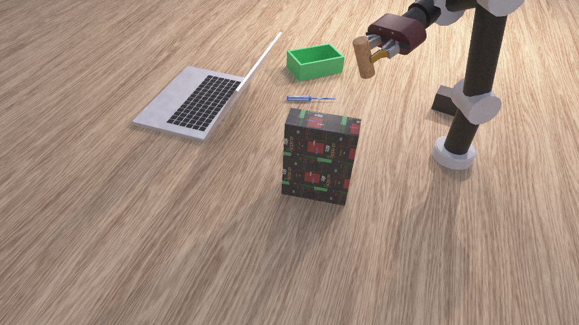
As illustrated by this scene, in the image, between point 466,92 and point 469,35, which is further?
point 469,35

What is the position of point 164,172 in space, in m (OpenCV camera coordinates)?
(-0.302, 0.024, 1.020)

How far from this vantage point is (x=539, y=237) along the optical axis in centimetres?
92.4

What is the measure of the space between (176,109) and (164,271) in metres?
0.521

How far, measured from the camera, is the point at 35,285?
78.4 centimetres

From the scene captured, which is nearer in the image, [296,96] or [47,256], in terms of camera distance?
[47,256]

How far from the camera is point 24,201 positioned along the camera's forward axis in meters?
0.933

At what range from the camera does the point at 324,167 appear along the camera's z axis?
0.900 metres

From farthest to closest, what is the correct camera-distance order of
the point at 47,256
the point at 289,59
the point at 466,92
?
the point at 289,59, the point at 466,92, the point at 47,256

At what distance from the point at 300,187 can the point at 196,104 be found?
1.459ft

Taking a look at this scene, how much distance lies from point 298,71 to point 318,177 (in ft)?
1.722

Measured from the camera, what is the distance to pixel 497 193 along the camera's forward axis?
40.09 inches

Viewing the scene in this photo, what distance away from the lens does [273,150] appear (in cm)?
109.8

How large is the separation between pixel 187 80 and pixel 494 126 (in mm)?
922

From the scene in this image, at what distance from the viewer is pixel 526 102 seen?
1321mm

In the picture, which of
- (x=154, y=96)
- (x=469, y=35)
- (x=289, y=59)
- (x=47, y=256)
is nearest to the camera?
(x=47, y=256)

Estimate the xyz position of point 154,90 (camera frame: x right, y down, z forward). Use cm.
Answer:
(-40.7, -21.8, 127.7)

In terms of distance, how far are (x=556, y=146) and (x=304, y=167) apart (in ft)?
2.465

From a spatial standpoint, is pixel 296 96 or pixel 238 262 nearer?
pixel 238 262

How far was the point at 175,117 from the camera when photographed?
1.163 m

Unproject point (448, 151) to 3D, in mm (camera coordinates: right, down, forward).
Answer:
(403, -29, 1074)

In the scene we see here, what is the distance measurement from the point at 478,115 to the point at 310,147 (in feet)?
1.332

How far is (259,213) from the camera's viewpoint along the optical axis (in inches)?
36.97
